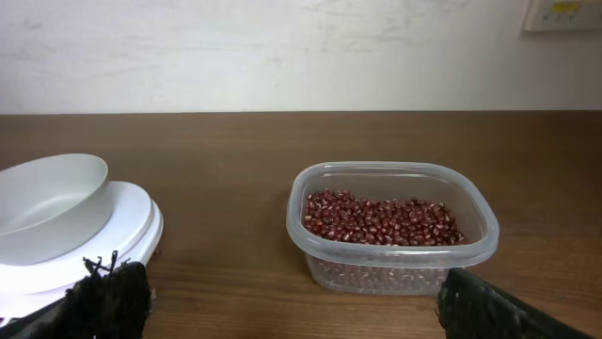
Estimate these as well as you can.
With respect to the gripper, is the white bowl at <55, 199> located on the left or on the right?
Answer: Left
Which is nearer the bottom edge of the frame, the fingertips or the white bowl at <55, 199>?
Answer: The fingertips
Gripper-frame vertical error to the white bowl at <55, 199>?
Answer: 9.1 cm down
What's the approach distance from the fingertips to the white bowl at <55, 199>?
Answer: 20.3 cm
